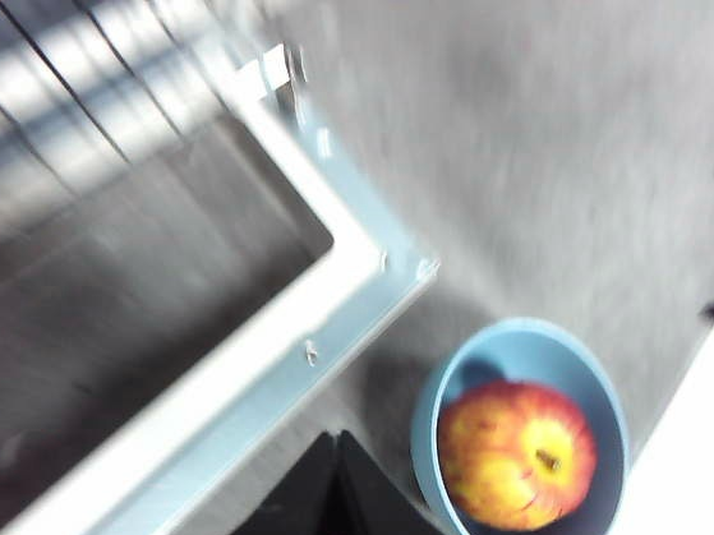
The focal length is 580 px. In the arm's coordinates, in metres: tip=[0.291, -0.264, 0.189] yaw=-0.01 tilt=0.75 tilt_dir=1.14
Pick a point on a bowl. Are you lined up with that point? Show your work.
Bowl: pixel (429, 421)
Going straight down, the gripper lands at: (228, 471)
Error right in the image ~ 0.092 m
Error up in the image ~ 0.023 m
Image right, in the arm's axes = (cos(yaw), sin(yaw)) = (cos(-0.01), sin(-0.01)) = (1.000, -0.010)
Image up, in the arm's axes = (-sin(yaw), cos(yaw)) = (0.010, 1.000)
Move = error right * image right + error up * image up = 0.092 * (1.000, -0.010) + 0.023 * (0.010, 1.000) = (0.092, 0.022) m
Target = tip + move = (0.291, -0.264) + (0.092, 0.022) = (0.383, -0.242) m
Distance to move = sqrt(0.092**2 + 0.022**2) = 0.095 m
Lined up (within 0.02 m)? 0.095 >= 0.02, so no
